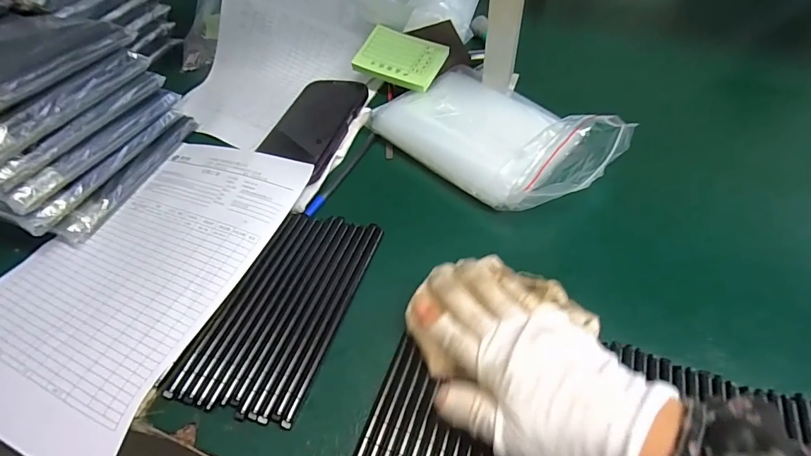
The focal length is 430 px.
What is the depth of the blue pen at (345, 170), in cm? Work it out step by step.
Opposite edges: (375, 134), (306, 216)
True size parallel to the image plane ≈ 10.7 cm
Size in the image = √((375 − 306)² + (216 − 134)²) = 107 px
Distance = focal length × true size / size in the image = 430 × 10.7 / 107 = 43.0 cm
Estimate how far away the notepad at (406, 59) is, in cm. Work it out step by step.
Opposite edges: (361, 46), (439, 71)
True size parallel to the image plane ≈ 9.6 cm
Size in the image = √((439 − 361)² + (71 − 46)²) = 82 px
Distance = focal length × true size / size in the image = 430 × 9.6 / 82 = 50.3 cm
